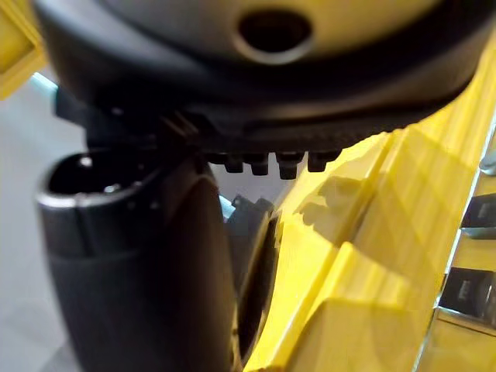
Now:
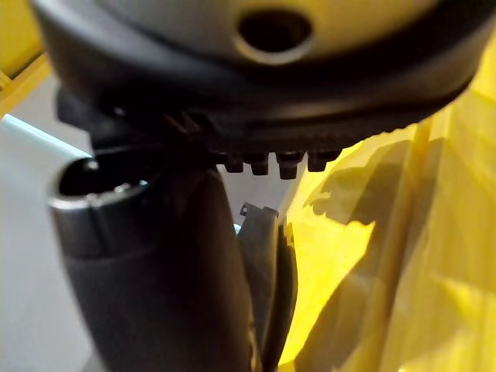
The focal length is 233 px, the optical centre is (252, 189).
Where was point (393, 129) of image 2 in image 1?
on the gripper
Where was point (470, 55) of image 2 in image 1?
on the gripper
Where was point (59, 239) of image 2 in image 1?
on the gripper
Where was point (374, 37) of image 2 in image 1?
on the gripper
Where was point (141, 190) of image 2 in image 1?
on the gripper
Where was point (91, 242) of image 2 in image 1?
on the gripper
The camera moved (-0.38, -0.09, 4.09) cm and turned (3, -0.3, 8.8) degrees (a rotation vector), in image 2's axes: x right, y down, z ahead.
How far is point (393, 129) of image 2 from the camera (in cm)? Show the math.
Match in image 1: it moves with the camera, so can't triangulate
Estimated depth ≈ 6.4 cm
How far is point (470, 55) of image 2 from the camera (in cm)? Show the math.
Match in image 1: it moves with the camera, so can't triangulate
Estimated depth ≈ 5.1 cm
